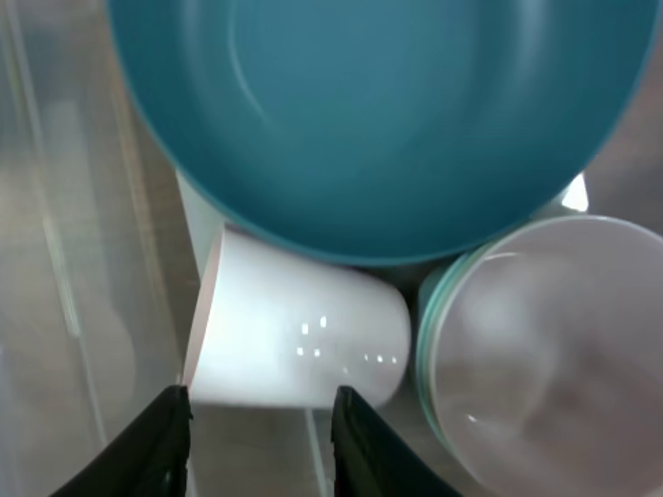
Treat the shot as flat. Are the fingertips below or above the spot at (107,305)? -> below
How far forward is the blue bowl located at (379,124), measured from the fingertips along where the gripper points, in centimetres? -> 15.1cm
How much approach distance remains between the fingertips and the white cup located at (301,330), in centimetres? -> 6.4cm
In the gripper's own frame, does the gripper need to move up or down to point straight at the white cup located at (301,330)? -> down
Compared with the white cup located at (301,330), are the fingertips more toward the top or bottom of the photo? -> bottom
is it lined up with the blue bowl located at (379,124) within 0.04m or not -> no
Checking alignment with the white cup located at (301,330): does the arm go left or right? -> right
